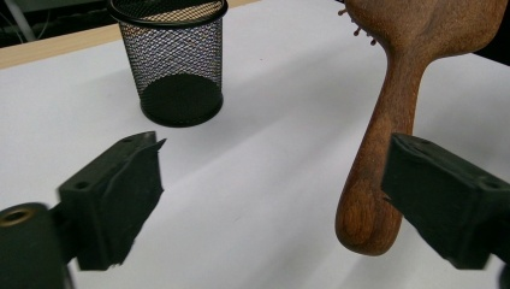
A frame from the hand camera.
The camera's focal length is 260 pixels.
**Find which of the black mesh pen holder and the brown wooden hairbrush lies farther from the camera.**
The black mesh pen holder.

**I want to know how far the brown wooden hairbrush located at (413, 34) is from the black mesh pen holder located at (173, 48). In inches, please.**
6.0 inches.

